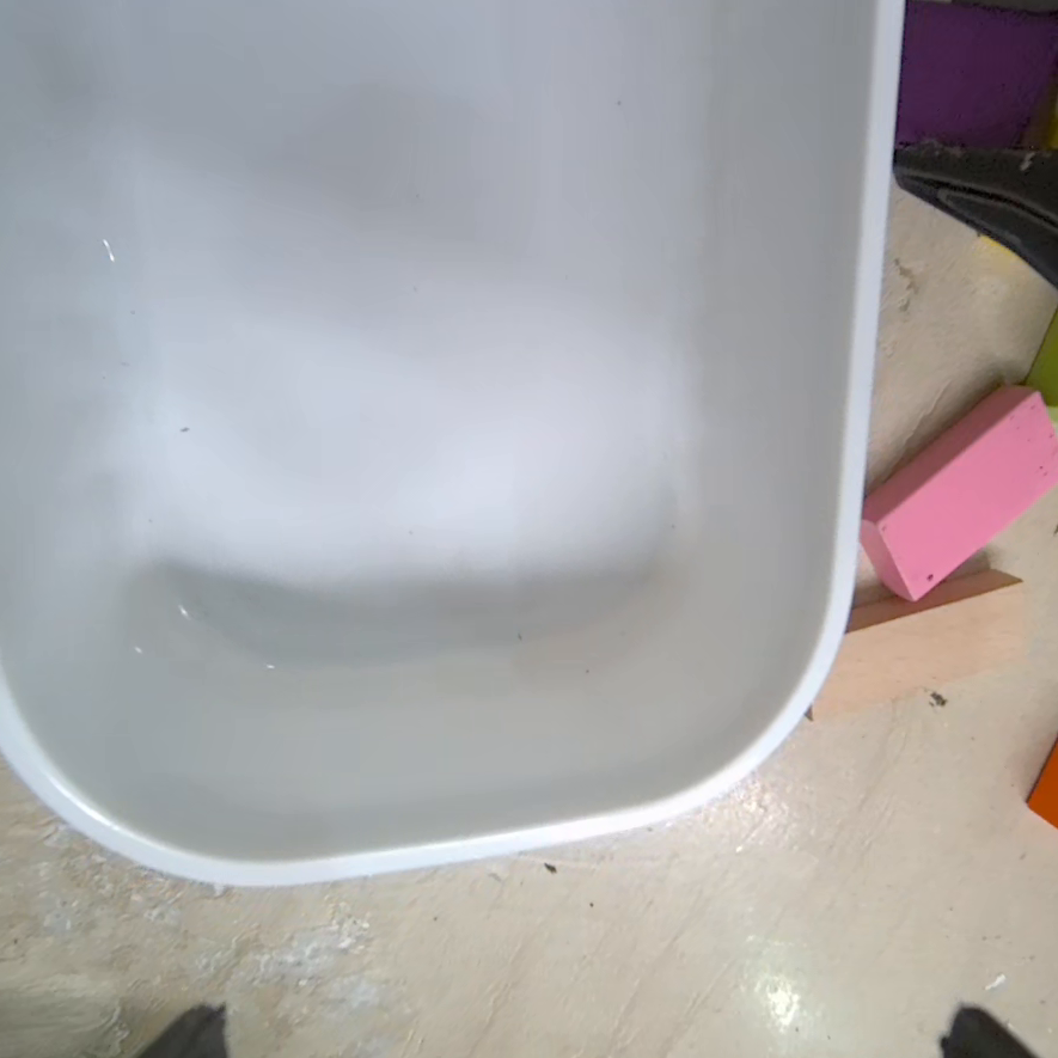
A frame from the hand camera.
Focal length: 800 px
Q: If you measured the pink block with a tape, what would you get along its longest side? Reply in plain English.
A: In real life, the pink block is about 6.2 centimetres long.
Q: what is distance of the pink block to the camera
Reply in plain English.
A: Along the camera's viewing axis, the pink block is 22.8 centimetres out.
Q: How wide should I open the fingers to get around the pink block? Reply in plain English.
A: From the image, the width of the pink block is estimated at 3.2 centimetres.
